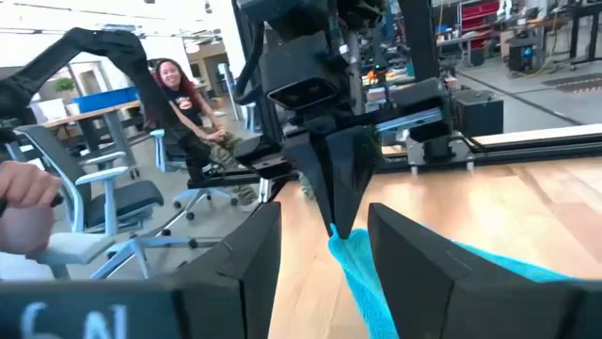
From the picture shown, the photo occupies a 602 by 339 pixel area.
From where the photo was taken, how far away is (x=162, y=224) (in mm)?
2675

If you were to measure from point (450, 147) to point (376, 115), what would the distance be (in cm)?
48.0

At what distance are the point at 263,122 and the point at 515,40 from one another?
5.52m

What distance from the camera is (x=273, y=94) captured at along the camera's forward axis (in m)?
0.23

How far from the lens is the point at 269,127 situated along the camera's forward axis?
2.341 feet

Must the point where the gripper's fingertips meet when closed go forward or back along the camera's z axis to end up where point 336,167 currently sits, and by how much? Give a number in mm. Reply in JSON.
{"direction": "forward", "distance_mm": 127}

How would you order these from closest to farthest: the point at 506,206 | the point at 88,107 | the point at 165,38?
the point at 506,206 < the point at 88,107 < the point at 165,38

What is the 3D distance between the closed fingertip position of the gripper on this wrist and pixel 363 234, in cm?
13.3

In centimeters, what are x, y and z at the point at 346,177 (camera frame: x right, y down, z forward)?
(3.3, 0.6, 23.1)

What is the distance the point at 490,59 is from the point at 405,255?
602.1 cm

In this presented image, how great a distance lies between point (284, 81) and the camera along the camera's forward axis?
8.55 inches

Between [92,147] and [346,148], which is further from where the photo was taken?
[92,147]

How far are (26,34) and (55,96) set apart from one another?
771mm

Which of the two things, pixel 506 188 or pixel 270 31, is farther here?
pixel 506 188

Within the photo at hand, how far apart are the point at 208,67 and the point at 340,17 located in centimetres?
458.1

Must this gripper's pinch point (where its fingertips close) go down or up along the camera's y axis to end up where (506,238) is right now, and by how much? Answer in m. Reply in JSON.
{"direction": "down", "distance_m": 0.072}

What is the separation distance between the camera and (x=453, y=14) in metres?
4.86

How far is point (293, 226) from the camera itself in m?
0.55

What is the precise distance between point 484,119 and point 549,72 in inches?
132.24

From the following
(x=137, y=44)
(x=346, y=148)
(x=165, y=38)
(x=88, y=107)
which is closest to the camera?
(x=346, y=148)

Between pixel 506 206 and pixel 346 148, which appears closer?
pixel 346 148

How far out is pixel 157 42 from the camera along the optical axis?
4.42 metres

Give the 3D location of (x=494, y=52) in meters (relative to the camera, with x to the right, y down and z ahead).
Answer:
(3.083, -1.895, 4.866)

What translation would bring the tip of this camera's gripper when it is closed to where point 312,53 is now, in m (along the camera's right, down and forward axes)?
(-0.004, -0.099, 0.101)

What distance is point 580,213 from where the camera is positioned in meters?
0.41

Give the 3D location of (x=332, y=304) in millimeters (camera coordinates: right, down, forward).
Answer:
(34, 158, 356)

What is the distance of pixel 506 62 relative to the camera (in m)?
4.81
